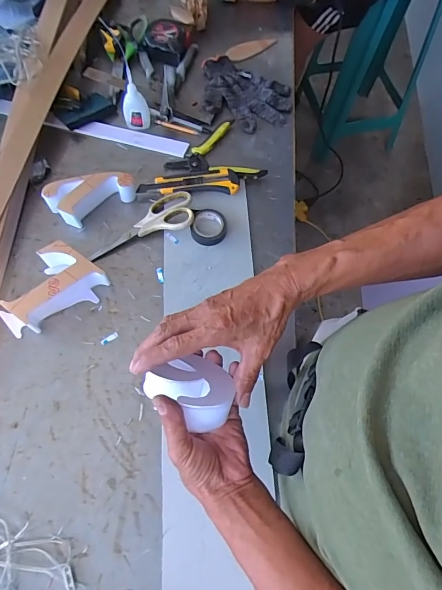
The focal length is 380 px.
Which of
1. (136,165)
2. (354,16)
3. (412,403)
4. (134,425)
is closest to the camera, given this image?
(412,403)

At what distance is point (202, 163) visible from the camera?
668 millimetres

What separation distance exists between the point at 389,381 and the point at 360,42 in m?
1.378

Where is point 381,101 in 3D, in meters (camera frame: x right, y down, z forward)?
(0.711, -0.857, 1.706)

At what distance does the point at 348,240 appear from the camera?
384mm

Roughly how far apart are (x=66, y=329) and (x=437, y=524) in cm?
49.0

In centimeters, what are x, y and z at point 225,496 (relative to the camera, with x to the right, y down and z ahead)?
(0.4, 19.2, 36.6)

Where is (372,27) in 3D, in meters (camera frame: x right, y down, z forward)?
(0.478, -0.843, 1.214)

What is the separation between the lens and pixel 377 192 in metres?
1.635

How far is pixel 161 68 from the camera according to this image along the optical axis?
0.754m

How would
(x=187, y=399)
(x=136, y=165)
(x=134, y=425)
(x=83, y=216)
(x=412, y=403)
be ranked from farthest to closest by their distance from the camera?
1. (x=136, y=165)
2. (x=83, y=216)
3. (x=134, y=425)
4. (x=187, y=399)
5. (x=412, y=403)

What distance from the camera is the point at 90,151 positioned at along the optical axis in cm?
68.3

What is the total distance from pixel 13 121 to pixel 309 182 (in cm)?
119.5

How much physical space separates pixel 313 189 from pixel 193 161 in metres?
1.022

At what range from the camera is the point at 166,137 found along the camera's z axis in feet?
2.275

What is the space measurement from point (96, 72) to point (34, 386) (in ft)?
1.849

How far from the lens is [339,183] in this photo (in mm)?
1579

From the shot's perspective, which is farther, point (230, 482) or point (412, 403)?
point (230, 482)

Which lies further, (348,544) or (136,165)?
(136,165)

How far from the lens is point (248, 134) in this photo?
0.707 m

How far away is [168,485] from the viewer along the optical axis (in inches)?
18.95

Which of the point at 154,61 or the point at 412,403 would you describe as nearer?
the point at 412,403

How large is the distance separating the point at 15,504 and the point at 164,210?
0.446 meters
